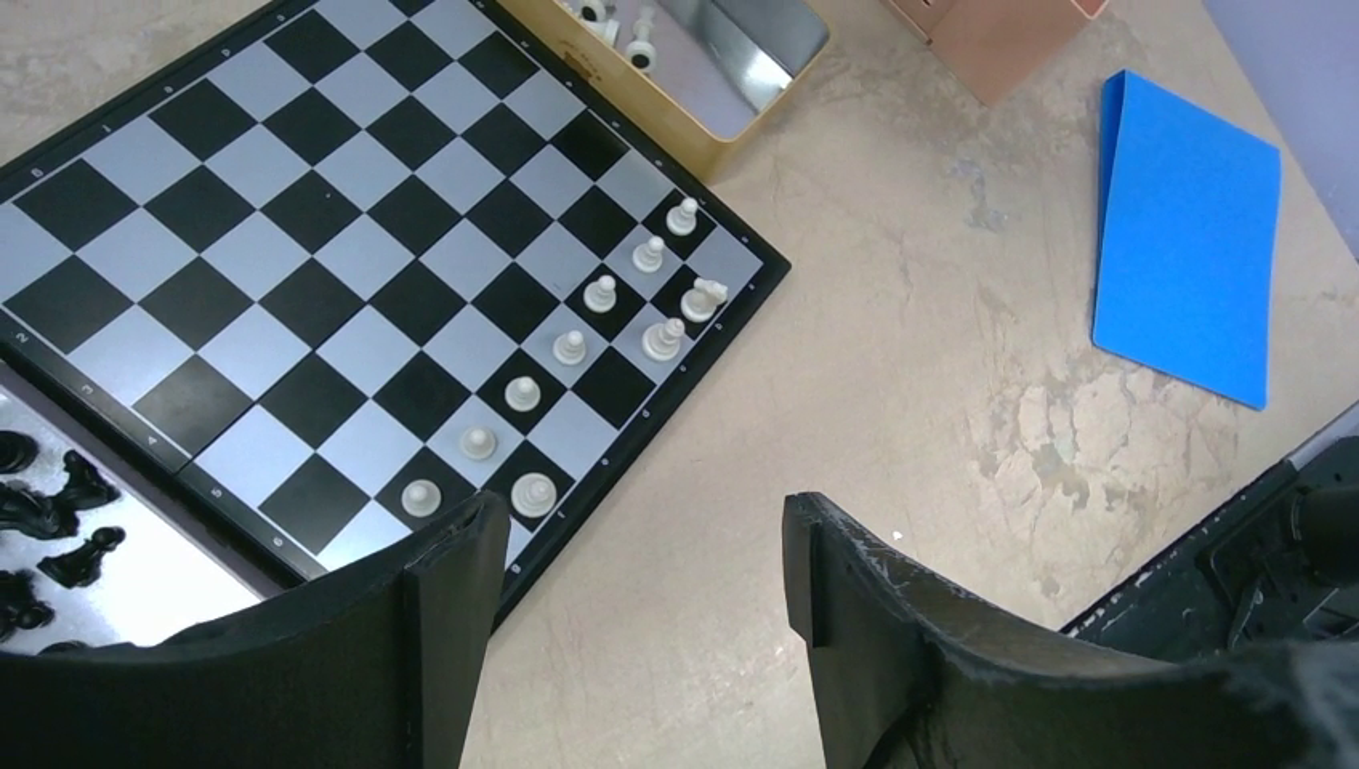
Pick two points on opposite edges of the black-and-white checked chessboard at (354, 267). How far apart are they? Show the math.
True span ≈ 27.9 cm
Edges: (139, 87), (612, 484)
Span in pixels = √((612 - 139)² + (484 - 87)²) = 618 px
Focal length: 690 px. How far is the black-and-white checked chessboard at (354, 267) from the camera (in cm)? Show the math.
Depth = focal length · true span / span in pixels = 690 · 27.9 / 618 = 31.2 cm
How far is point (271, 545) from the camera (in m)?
0.281
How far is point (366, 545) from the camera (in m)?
0.292
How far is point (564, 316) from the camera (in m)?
0.342
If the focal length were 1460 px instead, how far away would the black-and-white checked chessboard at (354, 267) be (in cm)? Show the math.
Depth = focal length · true span / span in pixels = 1460 · 27.9 / 618 = 65.9 cm
